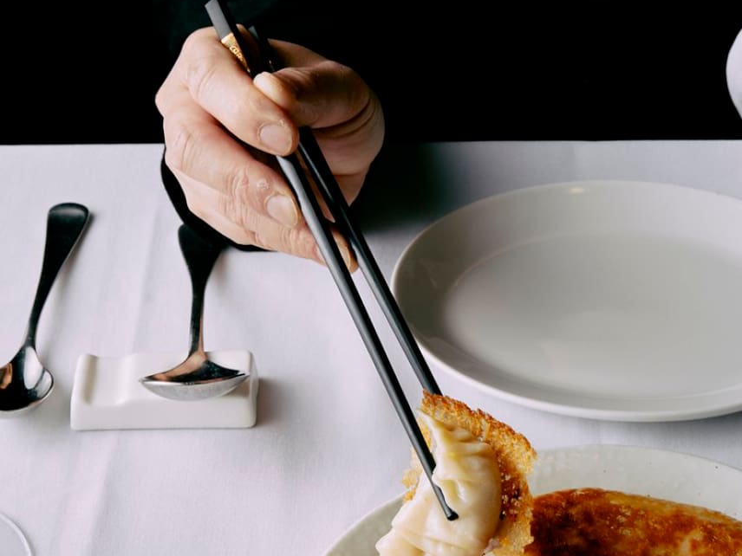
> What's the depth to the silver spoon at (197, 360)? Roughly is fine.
~76 centimetres
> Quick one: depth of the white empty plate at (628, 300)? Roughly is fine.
~83 centimetres
